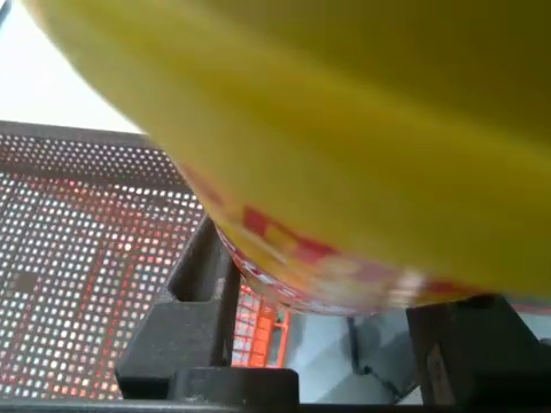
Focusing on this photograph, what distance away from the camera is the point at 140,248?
0.462 meters

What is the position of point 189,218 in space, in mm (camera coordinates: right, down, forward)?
(-106, 15, 470)

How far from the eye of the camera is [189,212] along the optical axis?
1.550 ft

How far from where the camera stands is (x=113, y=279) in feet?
1.476

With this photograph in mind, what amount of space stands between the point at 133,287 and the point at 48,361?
4.72 inches

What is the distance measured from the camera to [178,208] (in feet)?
1.554

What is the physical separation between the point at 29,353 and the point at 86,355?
0.068m

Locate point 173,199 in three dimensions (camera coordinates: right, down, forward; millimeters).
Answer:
(-128, -9, 478)

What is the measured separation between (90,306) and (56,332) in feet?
0.148

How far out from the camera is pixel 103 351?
422 mm

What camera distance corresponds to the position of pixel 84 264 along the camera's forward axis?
1.509ft

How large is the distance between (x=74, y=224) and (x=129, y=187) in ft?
0.267

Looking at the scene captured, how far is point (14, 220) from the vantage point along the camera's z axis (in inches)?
19.15

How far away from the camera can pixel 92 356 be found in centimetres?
42.0
